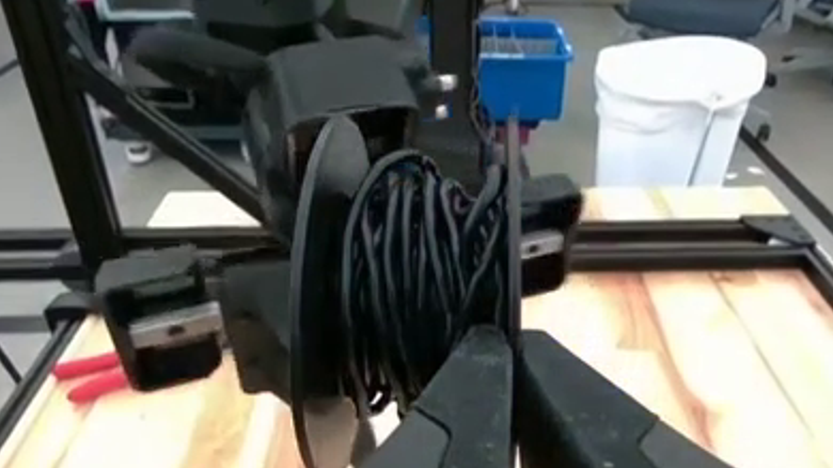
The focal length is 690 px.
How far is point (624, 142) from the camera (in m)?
1.83
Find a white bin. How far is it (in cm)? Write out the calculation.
Location: (680, 84)
Edge pixels: (596, 111), (746, 111)
Apparent size = 746 - 596 = 150 px
True size ≈ 39.1 cm
Depth = focal length × true size / apparent size = 690 × 39.1 / 150 = 179.9 cm
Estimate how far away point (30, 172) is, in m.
2.56
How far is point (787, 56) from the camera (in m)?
3.50
